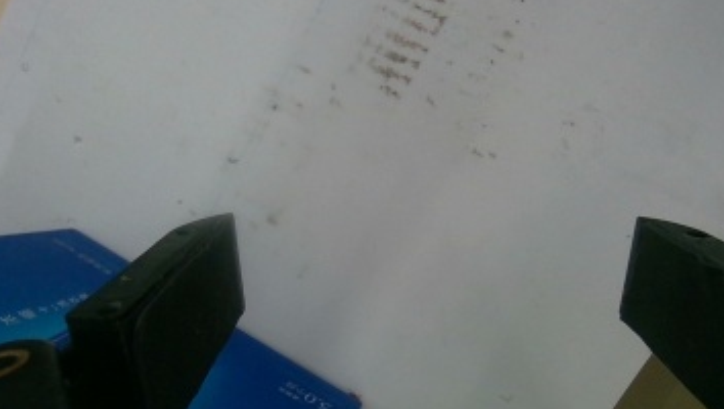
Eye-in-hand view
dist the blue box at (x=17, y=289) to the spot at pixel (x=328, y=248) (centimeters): 17
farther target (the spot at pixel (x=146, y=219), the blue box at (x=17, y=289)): spot at pixel (x=146, y=219)
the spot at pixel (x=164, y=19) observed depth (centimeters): 31
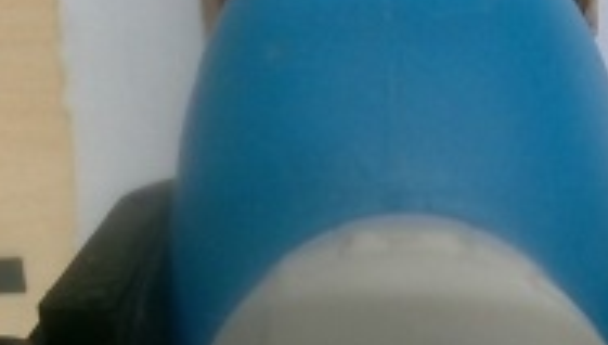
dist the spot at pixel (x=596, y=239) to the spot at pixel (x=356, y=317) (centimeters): 3
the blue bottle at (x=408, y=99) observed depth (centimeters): 7
